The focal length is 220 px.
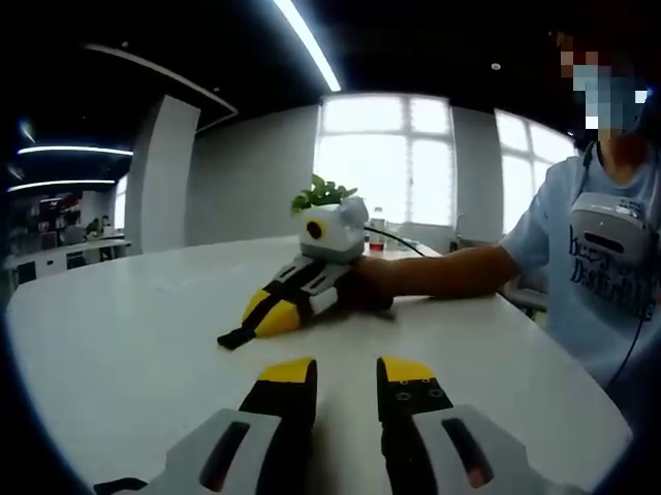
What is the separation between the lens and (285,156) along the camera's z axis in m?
2.293

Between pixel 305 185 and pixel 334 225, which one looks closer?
pixel 334 225

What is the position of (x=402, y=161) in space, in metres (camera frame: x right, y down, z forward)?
(0.651, -1.000, 2.040)

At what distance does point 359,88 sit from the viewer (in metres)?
1.967

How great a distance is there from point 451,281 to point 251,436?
12.69 inches

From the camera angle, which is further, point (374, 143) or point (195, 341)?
point (374, 143)

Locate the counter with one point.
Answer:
(123, 339)

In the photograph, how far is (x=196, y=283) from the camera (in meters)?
0.343

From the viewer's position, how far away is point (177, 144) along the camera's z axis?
181.6 cm

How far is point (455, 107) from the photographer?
1.698m

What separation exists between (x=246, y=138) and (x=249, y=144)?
0.128m

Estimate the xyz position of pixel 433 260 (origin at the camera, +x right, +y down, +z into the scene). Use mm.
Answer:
(142, 4, 309)

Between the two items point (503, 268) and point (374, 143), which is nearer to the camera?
point (503, 268)

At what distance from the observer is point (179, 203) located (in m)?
2.080

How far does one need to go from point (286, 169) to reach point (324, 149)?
494 millimetres

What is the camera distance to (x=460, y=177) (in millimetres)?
1830

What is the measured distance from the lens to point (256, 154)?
237.1 centimetres

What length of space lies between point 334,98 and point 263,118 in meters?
0.946

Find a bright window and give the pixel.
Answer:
(384, 164)

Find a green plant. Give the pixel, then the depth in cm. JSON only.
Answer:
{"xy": [322, 194], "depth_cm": 104.4}
